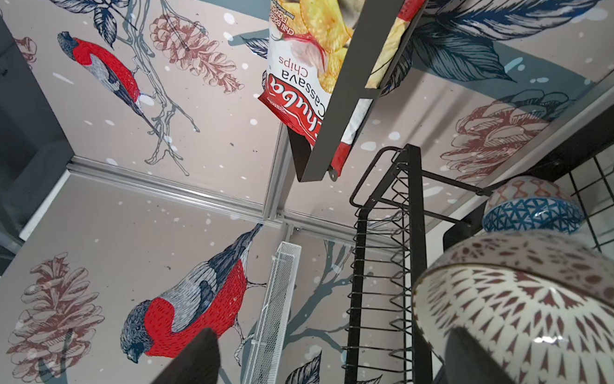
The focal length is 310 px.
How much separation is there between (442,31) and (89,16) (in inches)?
22.62

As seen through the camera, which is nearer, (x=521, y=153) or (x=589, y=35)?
(x=589, y=35)

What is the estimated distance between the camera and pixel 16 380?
0.693m

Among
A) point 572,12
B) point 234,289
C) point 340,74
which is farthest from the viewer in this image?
point 234,289

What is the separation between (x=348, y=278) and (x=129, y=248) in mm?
573

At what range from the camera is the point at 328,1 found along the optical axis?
0.992ft

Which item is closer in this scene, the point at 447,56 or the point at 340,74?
the point at 340,74

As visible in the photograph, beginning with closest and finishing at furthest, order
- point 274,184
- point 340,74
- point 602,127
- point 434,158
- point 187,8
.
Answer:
point 340,74, point 602,127, point 187,8, point 434,158, point 274,184

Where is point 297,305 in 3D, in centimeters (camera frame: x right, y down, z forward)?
(-2.0, 27.6, 85.3)

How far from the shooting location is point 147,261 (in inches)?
32.63

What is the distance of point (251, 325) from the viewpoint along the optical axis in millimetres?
811

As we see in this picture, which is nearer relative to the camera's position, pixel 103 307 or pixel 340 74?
pixel 340 74

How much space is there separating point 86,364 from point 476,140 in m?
0.904

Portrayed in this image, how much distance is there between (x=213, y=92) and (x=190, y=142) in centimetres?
17.6

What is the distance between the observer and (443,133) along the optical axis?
1.908ft

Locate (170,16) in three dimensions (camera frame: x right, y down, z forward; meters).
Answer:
(-0.218, -0.266, 0.502)

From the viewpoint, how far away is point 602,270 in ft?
0.343

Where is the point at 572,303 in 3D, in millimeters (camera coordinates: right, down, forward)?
(141, 55, 159)

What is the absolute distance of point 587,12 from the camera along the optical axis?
36.0 cm

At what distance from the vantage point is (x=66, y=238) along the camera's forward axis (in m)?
0.814

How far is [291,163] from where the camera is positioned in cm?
75.0

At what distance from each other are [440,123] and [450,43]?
0.516 ft

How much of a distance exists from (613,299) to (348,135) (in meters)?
0.326
